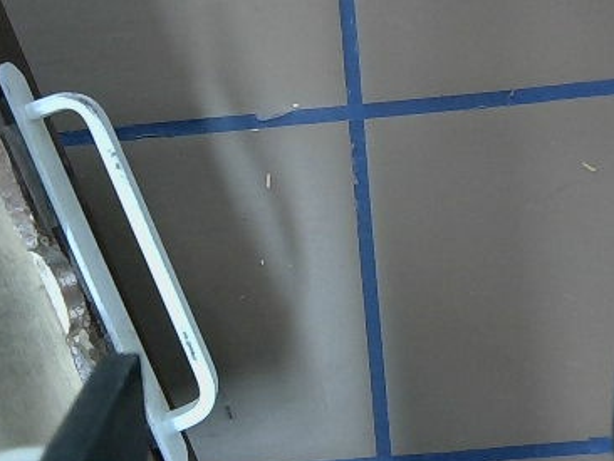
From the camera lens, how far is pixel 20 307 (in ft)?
1.460

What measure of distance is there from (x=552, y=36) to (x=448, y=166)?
104mm

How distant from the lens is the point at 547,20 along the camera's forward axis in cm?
47.8

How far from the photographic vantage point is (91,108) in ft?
1.137

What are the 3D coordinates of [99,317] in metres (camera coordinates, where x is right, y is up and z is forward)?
(-0.092, -0.038, 0.354)

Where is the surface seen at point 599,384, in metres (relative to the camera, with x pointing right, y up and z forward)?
(0.192, -0.101, 0.518)

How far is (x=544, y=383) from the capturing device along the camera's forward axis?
51.9 cm

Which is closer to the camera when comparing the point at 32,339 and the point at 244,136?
the point at 32,339

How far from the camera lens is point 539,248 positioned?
0.504 metres

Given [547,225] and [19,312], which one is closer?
[19,312]

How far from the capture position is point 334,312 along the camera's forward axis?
51.8 centimetres

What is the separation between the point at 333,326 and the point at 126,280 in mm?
138

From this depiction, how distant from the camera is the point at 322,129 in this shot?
497 mm

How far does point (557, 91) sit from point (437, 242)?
0.122 metres

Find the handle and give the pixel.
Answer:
(116, 270)

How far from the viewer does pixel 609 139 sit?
490mm

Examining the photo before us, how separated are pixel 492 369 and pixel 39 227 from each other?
31.4cm

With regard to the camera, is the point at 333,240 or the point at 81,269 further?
the point at 333,240
